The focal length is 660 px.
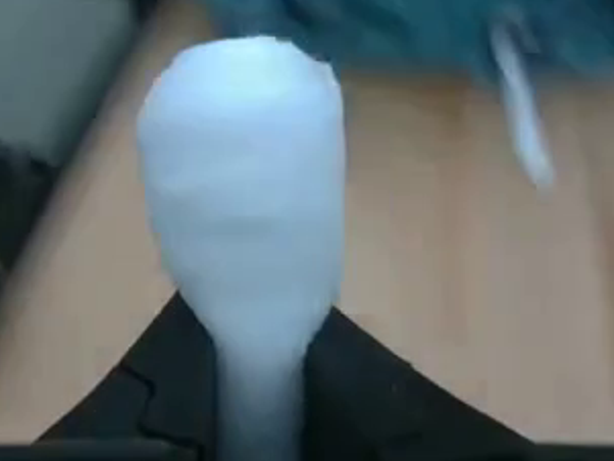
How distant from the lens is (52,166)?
256 mm

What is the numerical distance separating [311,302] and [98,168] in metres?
0.194

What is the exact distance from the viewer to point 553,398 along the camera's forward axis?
0.215 metres

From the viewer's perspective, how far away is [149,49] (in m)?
0.310

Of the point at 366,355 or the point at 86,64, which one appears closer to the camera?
the point at 366,355

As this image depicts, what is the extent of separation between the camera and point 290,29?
0.287m

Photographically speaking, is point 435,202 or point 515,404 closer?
point 515,404

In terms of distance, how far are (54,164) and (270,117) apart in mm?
202

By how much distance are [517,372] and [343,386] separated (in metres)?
0.161

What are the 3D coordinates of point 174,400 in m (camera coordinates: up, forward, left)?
(-0.017, 0.067, 0.014)

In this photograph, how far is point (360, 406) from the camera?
6.8 cm

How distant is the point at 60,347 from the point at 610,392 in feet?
0.557

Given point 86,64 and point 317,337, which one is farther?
point 86,64

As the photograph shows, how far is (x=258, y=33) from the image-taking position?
28.4 centimetres

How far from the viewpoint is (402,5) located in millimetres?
272

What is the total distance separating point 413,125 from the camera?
0.287 metres

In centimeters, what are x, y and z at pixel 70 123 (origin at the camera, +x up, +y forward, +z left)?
(4.6, 27.3, 10.3)
